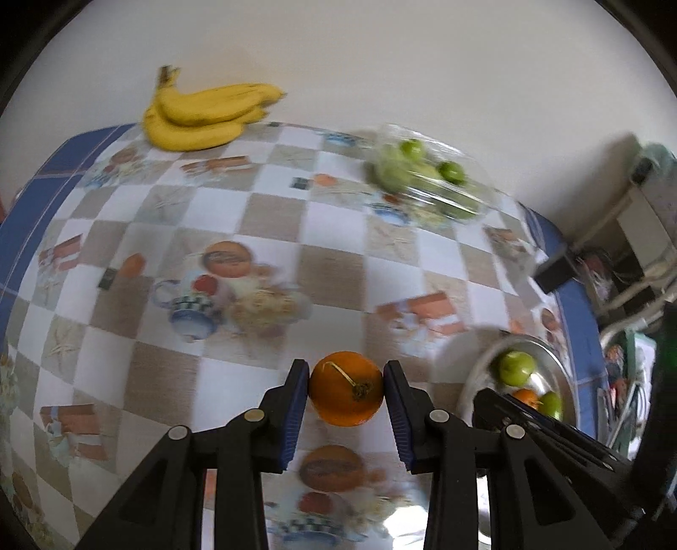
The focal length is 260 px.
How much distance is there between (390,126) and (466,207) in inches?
6.55

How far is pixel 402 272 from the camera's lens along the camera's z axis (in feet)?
0.863

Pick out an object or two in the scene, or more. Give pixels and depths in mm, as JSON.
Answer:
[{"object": "orange", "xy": [346, 394], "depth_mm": 106}]

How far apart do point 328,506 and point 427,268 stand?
0.820ft

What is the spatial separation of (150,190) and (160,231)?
79mm

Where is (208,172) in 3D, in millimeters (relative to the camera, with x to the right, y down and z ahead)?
(-166, -154, 262)

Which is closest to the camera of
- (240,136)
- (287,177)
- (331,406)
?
(331,406)

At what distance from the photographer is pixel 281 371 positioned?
19.2 cm

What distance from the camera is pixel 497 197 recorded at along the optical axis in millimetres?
415

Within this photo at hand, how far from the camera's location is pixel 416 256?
279 mm

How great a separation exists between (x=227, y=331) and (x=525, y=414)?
8.56 inches

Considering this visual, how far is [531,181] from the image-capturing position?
401mm

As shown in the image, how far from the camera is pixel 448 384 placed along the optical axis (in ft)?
0.728

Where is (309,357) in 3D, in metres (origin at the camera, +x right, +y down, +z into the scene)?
(-0.027, 0.047, 0.203)

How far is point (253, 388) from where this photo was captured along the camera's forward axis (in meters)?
0.181

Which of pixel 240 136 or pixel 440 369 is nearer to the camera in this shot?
pixel 440 369

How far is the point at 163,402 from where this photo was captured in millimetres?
154
